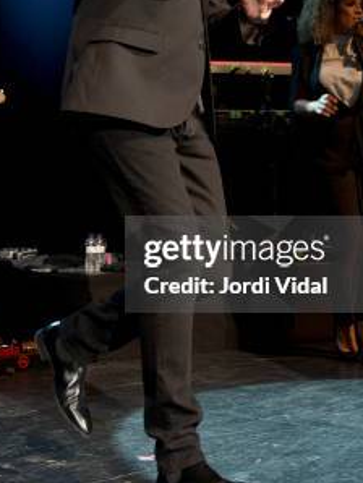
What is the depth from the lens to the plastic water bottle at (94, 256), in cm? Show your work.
Opposite edges: (96, 233), (94, 274)
Actual size across the line of sight ≈ 24.9 cm
Size in pixels = √((96 − 94)² + (274 − 233)²) = 41 px
Focal length ≈ 990 px
Distance = focal length × actual size ÷ size in pixels = 990 × 24.9 ÷ 41 = 601.2 cm
